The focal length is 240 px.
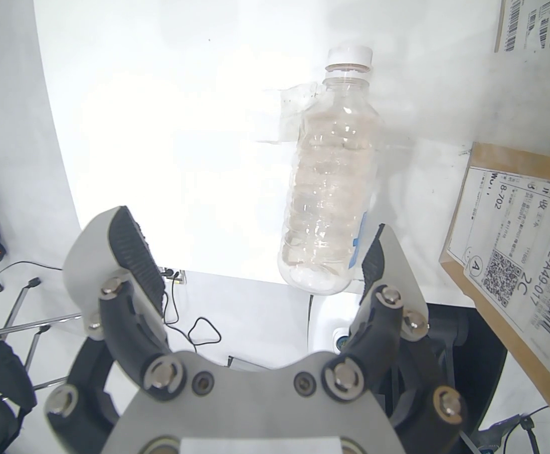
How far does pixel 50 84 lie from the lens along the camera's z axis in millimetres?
233

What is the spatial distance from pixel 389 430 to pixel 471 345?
77.9 cm

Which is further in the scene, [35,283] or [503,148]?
[35,283]

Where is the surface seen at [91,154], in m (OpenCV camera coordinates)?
(-0.216, -0.085, 0.257)

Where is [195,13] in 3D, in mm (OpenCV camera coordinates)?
(-68, -185, 186)

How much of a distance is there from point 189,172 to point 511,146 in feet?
0.856

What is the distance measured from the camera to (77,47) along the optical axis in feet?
0.697

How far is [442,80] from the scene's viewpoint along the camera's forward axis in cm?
17.8

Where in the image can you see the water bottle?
(331,168)

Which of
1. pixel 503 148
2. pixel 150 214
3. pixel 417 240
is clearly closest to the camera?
pixel 503 148

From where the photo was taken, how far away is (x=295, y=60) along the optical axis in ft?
0.621

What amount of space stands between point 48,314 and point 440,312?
2079 mm

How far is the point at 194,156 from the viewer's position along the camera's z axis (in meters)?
0.236

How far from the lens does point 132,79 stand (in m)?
0.217

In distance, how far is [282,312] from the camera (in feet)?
3.494

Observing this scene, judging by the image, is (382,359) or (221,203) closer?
(382,359)

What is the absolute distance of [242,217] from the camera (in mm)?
253

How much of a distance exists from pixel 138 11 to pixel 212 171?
0.163 meters
